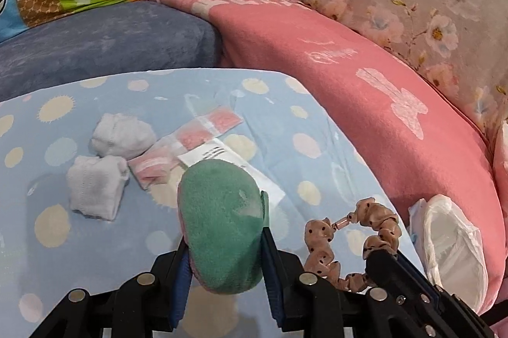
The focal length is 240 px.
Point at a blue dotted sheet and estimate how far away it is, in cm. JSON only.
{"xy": [32, 230], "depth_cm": 18.0}
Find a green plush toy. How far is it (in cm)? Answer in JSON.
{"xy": [221, 222], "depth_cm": 10.2}
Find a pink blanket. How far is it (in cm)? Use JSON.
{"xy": [360, 84], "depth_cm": 42.2}
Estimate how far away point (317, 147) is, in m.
0.334
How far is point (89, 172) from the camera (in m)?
0.192
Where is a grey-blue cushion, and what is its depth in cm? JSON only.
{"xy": [90, 49], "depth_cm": 41.6}
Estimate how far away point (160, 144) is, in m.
0.264
